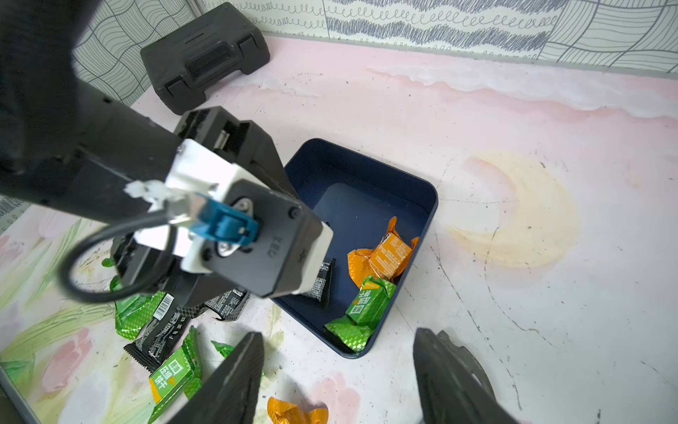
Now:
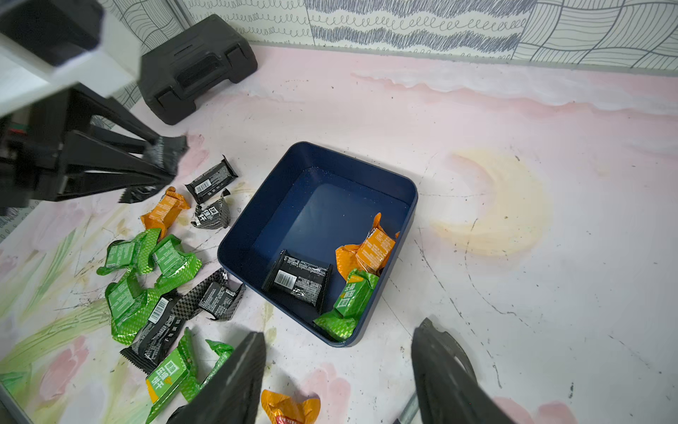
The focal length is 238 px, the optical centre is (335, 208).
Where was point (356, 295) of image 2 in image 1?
[371, 303]
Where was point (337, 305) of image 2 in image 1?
[350, 312]
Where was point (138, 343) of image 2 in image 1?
[142, 340]
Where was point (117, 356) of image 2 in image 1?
[120, 351]
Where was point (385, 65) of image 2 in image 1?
[402, 61]
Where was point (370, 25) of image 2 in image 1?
[389, 19]
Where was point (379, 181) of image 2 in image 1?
[395, 183]
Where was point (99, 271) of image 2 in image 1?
[104, 263]
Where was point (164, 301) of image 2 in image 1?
[170, 297]
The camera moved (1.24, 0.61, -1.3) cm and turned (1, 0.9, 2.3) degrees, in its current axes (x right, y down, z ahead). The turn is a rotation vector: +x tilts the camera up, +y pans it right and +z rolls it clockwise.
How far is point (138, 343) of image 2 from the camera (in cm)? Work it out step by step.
Match in image 1: (142, 340)
Lens distortion: small, but non-square pixels can throw off triangulation
Depth by eye ≈ 28.1 cm
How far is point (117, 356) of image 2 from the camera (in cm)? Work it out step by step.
Match in image 1: (120, 351)
Lens distortion: small, but non-square pixels can throw off triangulation
Depth by eye ≈ 30.4 cm
